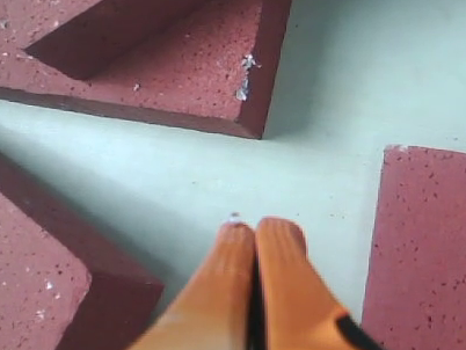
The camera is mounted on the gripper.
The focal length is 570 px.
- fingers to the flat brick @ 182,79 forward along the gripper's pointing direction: 0.193 m
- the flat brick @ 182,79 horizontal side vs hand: Left
